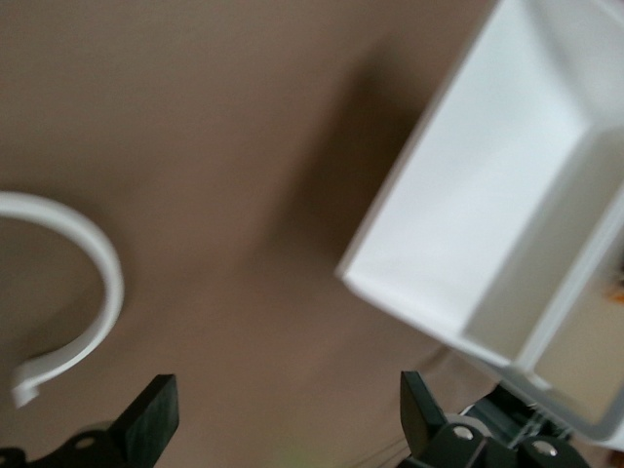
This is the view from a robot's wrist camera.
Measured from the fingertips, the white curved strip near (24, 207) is 248 millimetres away.
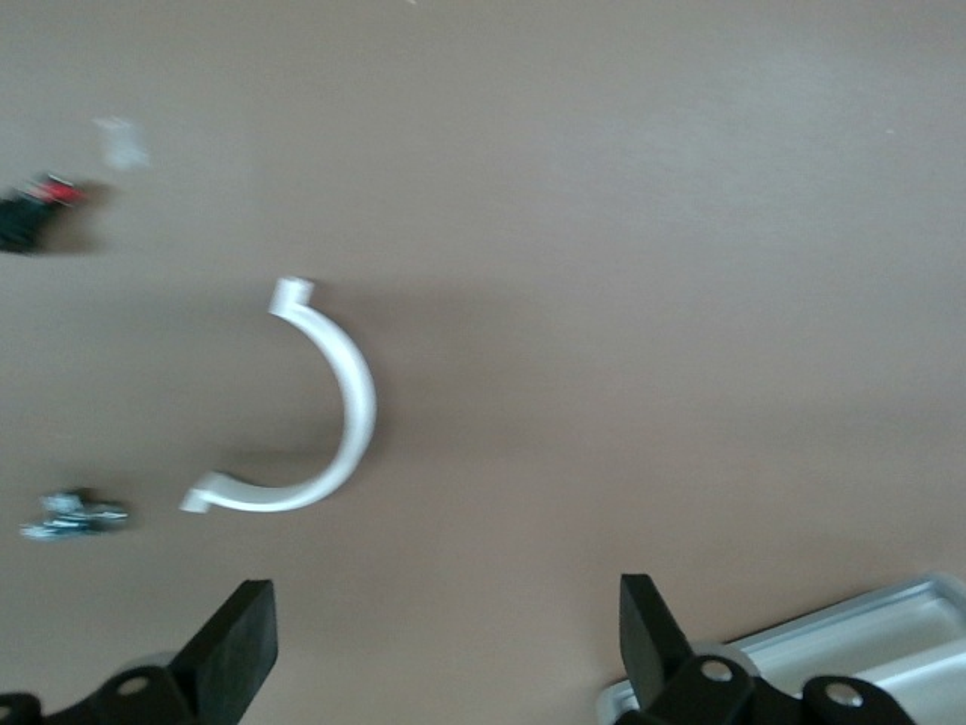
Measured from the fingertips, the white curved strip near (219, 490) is 333 millimetres away.
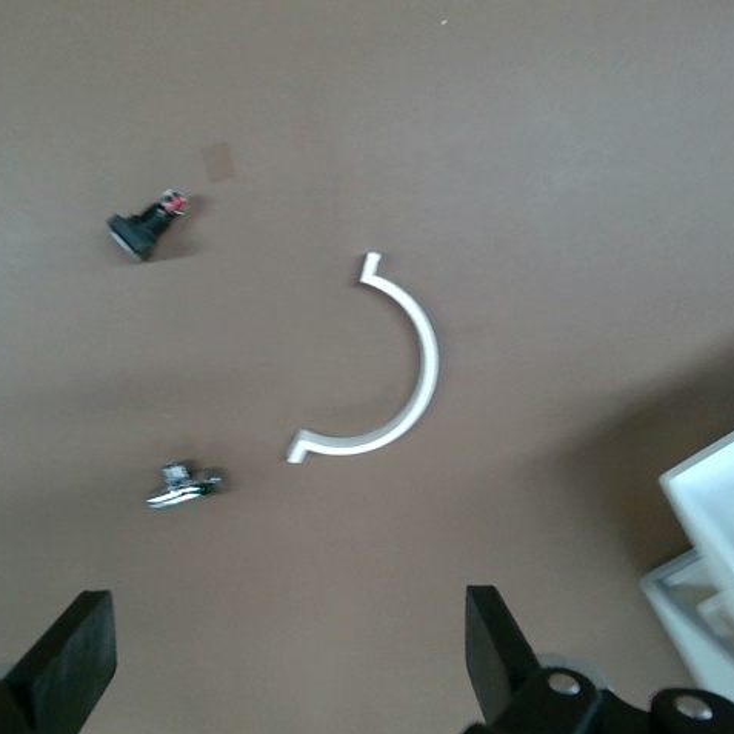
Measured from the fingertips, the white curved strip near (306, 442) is 358 millimetres away.
